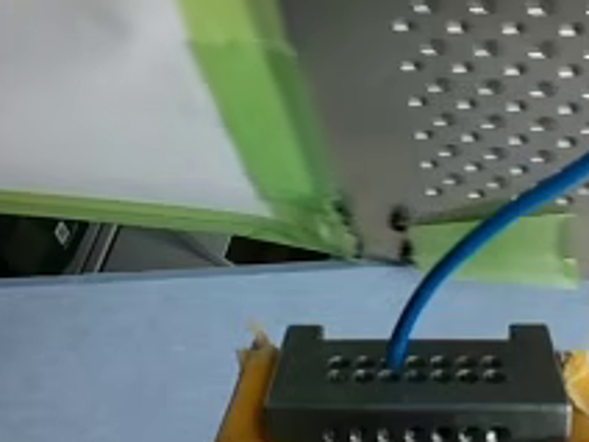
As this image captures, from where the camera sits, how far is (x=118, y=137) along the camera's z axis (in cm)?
42.1

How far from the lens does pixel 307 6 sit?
31.5 cm

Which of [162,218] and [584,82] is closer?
[584,82]

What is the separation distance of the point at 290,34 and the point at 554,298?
22.4 cm

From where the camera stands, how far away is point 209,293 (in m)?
0.477

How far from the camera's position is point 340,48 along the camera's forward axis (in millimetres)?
328

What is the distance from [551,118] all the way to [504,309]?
168mm

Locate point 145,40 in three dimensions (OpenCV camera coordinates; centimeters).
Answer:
(-5.9, -7.3, 35.5)

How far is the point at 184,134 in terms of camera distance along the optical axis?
0.403 meters

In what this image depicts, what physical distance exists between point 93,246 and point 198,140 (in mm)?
700

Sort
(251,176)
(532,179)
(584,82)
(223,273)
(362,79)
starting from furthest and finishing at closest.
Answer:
(223,273), (251,176), (532,179), (362,79), (584,82)

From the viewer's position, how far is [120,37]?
1.179 feet

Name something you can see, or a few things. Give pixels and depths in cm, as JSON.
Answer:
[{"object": "green tape", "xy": [268, 115], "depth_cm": 37.4}]

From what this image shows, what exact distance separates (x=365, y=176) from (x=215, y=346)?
0.572ft

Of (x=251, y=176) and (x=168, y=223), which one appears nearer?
(x=251, y=176)

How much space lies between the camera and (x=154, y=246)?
107.6 cm

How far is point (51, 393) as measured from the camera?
22.28 inches

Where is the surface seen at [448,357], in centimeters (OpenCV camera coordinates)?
(2.2, 2.0, 11.9)
